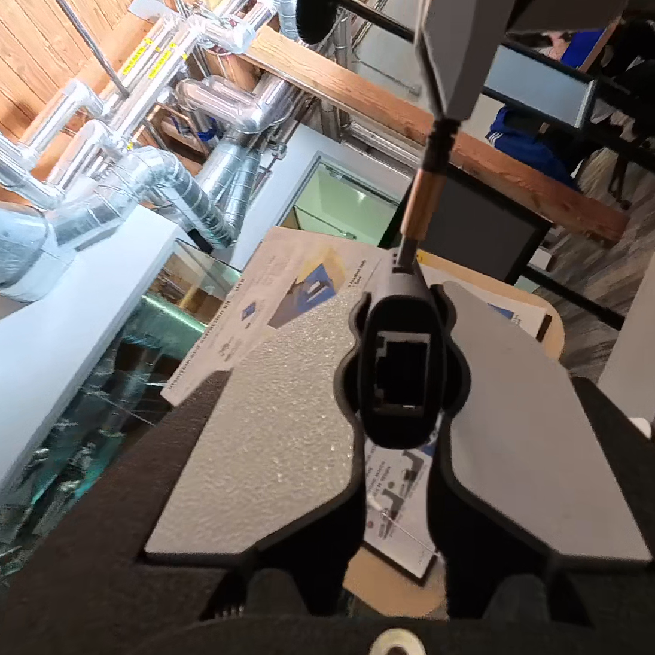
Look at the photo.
Please compute the straight-line distance between point (14, 333) and point (44, 231). Use m. Leave out the unit. -> 0.62
distance from camera to point (556, 175)? Use m. Leave out the unit. -> 3.10
Now find how far point (89, 256) is from point (402, 259). Use m. Leave out the unit. -> 3.18
Is it point (241, 267) or point (44, 231) that's closer to the camera? -> point (44, 231)
